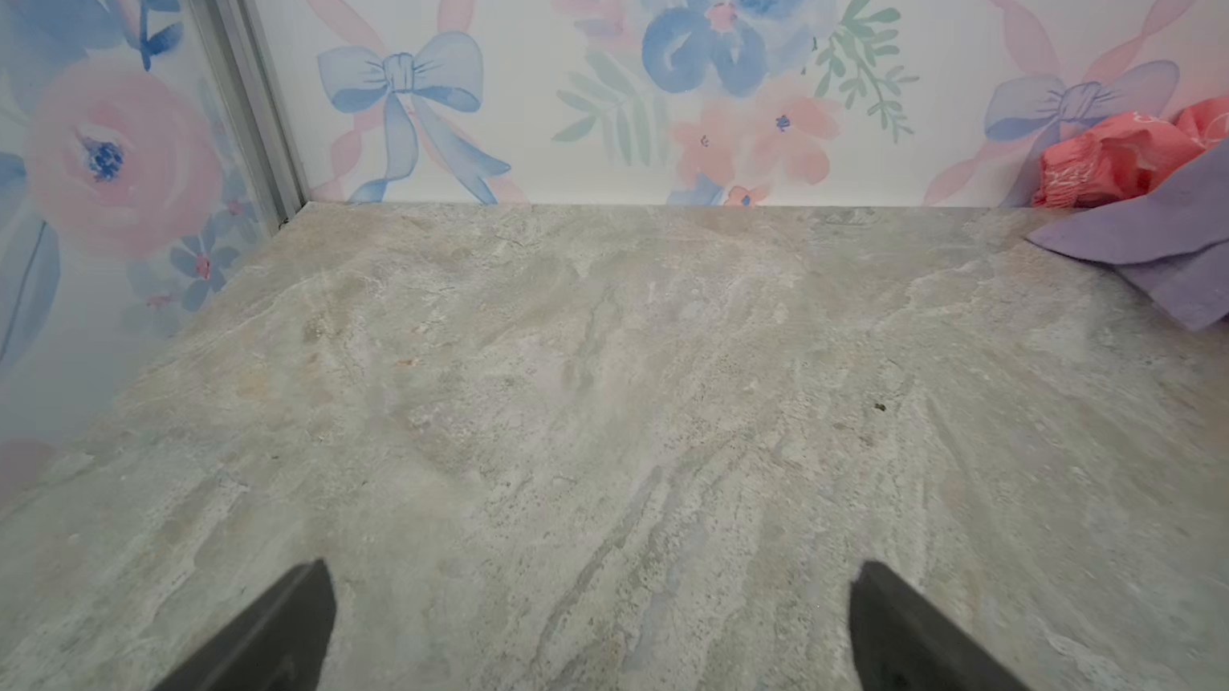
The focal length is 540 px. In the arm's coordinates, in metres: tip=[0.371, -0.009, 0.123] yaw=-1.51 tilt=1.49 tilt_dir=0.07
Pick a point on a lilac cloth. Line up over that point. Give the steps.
Lilac cloth: pixel (1171, 244)
Spot straight below the gripper: below the picture
Error right in the picture ~ 0.369 m
Error up in the picture ~ 0.244 m
Picture right, in the arm's axes = (cos(yaw), sin(yaw)) = (cos(-1.51), sin(-1.51)) = (0.061, -0.998)
Picture up, in the arm's axes = (-sin(yaw), cos(yaw)) = (0.998, 0.061)
Move = error right * picture right + error up * picture up = 0.369 * (0.061, -0.998) + 0.244 * (0.998, 0.061) = (0.266, -0.353) m
Goal = tip + move = (0.371, -0.009) + (0.266, -0.353) = (0.637, -0.362) m
Length of the move = sqrt(0.266**2 + (-0.353)**2) = 0.442 m
Lined up already (within 0.02 m)? 0.442 >= 0.02, so no
